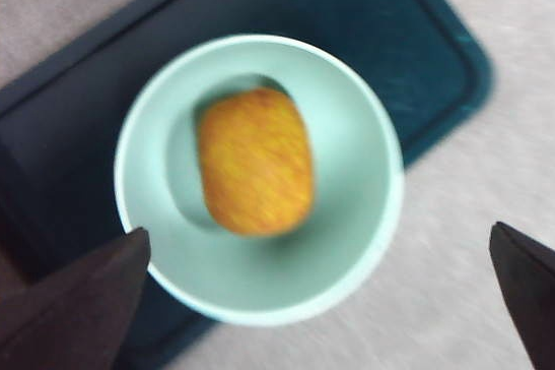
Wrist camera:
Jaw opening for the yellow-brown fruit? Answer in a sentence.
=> The yellow-brown fruit is approximately 52 mm in width.
